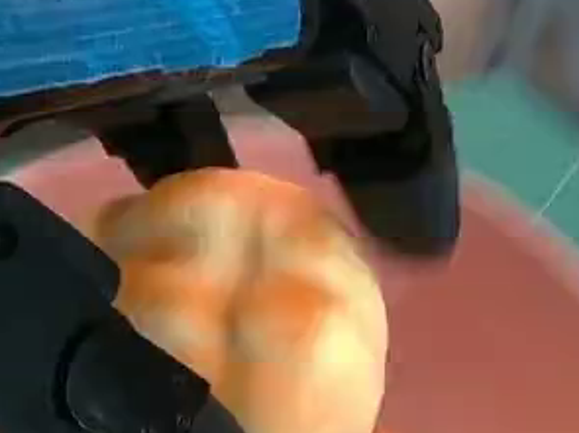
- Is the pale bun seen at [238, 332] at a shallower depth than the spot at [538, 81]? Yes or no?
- yes
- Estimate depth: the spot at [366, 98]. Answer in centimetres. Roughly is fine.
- 11 cm
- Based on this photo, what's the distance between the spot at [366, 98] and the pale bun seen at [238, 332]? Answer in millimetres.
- 44 mm
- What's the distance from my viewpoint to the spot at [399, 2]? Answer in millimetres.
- 118 mm
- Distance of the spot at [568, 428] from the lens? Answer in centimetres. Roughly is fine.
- 21 cm
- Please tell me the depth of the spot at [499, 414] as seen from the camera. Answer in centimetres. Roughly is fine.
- 24 cm
